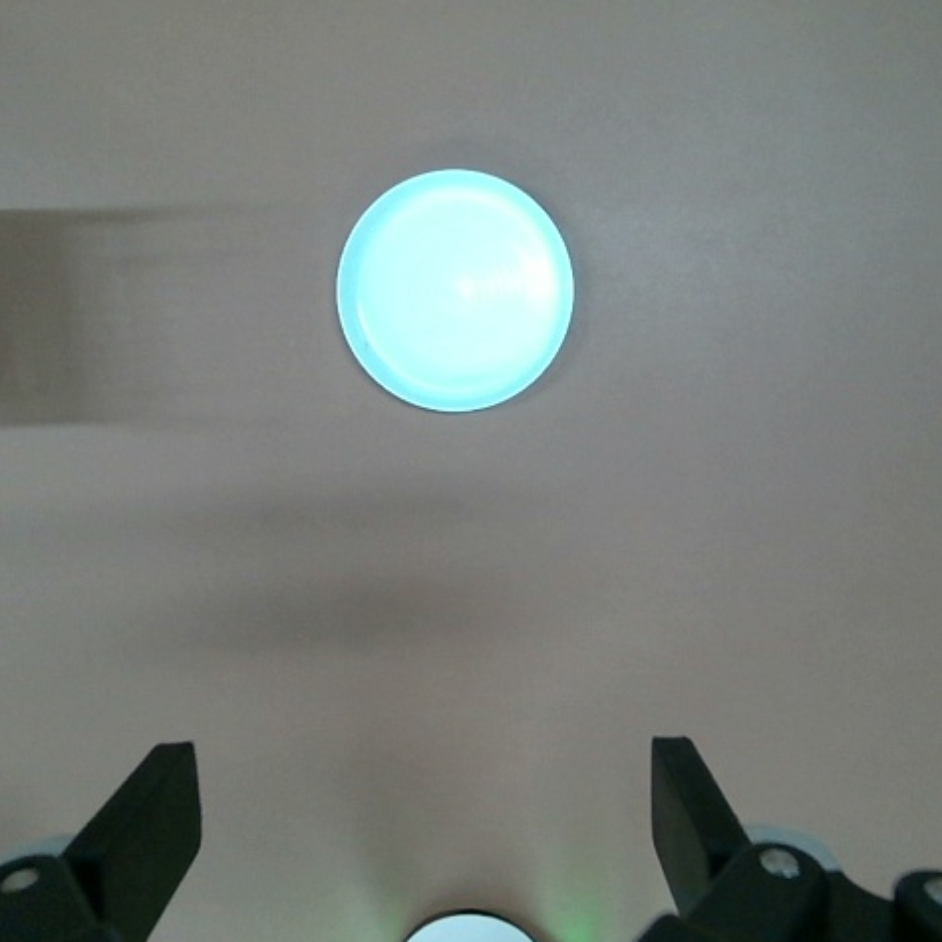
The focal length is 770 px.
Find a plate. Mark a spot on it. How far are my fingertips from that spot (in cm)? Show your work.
Where the fingertips would meet: pixel (425, 754), depth ≈ 16.4 cm
Plate: pixel (456, 267), depth ≈ 61.1 cm
Forward = object depth - fingertip depth = 61.1 - 16.4 = 44.7 cm
Right of the fingertips ≈ -0.5 cm
Down from the fingertips ≈ -22.4 cm
Straight-line distance = √(forward² + right² + down²) = √(44.7² + (-0.5)² + (-22.4)²) = 50.0 cm
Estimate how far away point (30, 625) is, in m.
0.671
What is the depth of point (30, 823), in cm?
70.2
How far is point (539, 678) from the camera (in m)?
0.663
